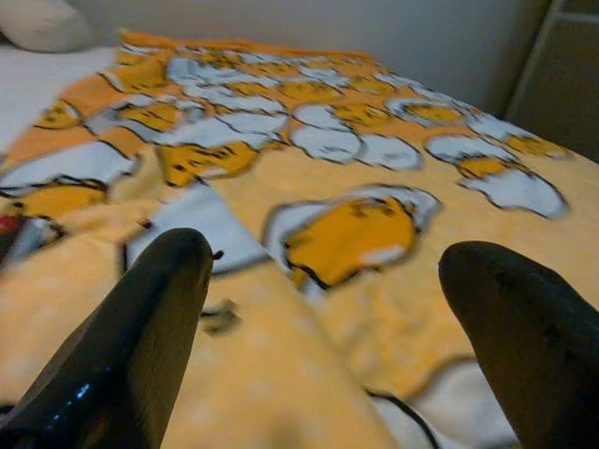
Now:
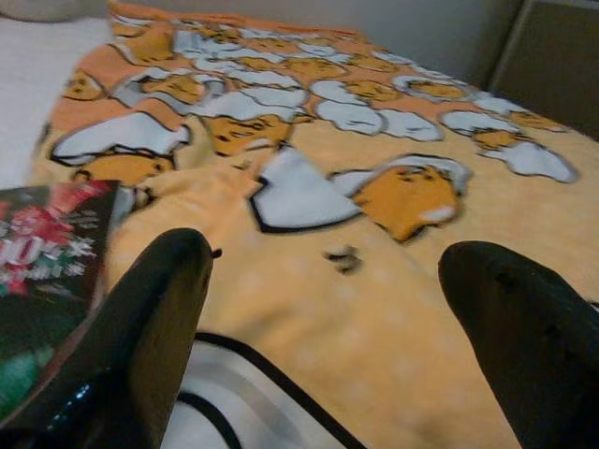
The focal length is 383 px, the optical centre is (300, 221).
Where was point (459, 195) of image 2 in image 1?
[418, 232]
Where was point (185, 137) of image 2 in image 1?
[130, 168]
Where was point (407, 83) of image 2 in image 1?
[403, 106]
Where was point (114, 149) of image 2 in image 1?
[58, 180]
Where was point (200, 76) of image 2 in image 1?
[183, 103]
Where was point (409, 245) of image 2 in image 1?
[332, 294]
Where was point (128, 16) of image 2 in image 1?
[137, 45]
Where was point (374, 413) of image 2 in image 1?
out of view
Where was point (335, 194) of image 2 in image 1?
[239, 236]
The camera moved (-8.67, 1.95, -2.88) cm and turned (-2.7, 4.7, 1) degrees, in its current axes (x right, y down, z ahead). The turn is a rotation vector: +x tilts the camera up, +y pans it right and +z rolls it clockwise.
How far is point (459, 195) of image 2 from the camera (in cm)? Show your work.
Match in image 1: (418, 232)
Lens distortion: small
With the camera's turn undone = (418, 232) rotated by (2.7, -4.7, -1) degrees = (384, 212)
Disparity in x = 384 - 459 = -75 px
Pixels from centre = 384 - 300 = 84 px
Depth = (focal length * move right - pixels from centre * move ahead) / disparity = (383 * (-8.67) - 84 * (-2.88)) / (-75) = (-3320.61 - (-241.92)) / (-75) = -3078.69 / (-75) = 41.0 cm
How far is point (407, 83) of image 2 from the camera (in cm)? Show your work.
Match in image 1: (403, 106)
Lens distortion: small
With the camera's turn undone = (403, 106) rotated by (2.7, -4.7, -1) degrees = (369, 87)
Disparity in x = 369 - 407 = -38 px
Pixels from centre = 369 - 300 = 69 px
Depth = (focal length * move right - pixels from centre * move ahead) / disparity = (383 * (-8.67) - 69 * (-2.88)) / (-38) = (-3320.61 - (-198.72)) / (-38) = -3121.89 / (-38) = 82.2 cm
